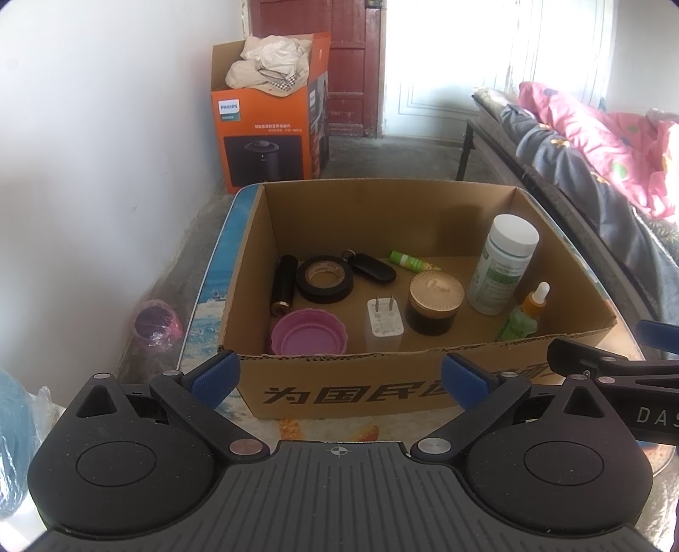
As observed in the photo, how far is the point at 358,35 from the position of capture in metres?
1.445

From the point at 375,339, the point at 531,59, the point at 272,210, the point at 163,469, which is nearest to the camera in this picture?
the point at 163,469

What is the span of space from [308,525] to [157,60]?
1249mm

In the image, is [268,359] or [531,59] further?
[531,59]

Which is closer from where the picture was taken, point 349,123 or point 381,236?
point 381,236

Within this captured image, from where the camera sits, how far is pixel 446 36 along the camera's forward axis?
4.548 ft

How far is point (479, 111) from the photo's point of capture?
1.128 metres

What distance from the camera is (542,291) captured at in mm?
242

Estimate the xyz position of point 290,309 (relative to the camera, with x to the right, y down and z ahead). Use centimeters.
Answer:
(-5.4, 3.1, 33.1)

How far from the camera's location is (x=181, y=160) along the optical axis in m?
1.084

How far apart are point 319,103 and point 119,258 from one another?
1.029 metres

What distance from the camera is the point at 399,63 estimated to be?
1.553 metres

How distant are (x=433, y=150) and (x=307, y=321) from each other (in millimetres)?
1789

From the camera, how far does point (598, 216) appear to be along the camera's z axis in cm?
45.6

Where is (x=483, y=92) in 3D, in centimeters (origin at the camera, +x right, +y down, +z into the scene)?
(56.9, -75.1, 102.4)

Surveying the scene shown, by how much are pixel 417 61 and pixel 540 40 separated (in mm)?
854

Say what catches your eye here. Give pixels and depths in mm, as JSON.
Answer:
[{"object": "pink lid", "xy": [309, 331], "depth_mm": 316}, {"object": "cardboard box", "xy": [339, 392], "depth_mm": 213}]

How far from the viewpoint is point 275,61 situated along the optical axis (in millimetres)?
1046
